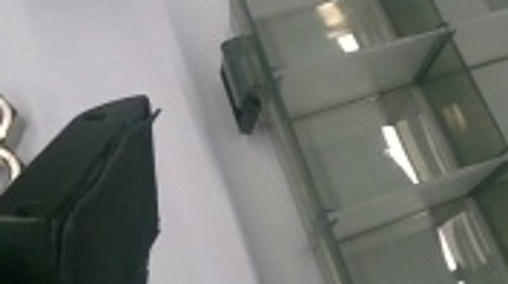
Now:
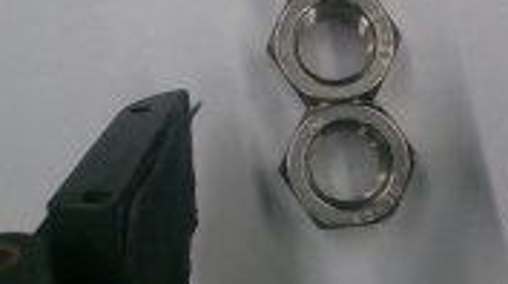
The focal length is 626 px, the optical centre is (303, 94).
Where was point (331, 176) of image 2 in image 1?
out of view
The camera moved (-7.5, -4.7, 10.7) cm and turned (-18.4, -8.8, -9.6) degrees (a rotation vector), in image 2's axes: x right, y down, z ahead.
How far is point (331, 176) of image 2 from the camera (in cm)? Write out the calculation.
In image 1: out of view, so can't triangulate
Depth ≈ 11.7 cm
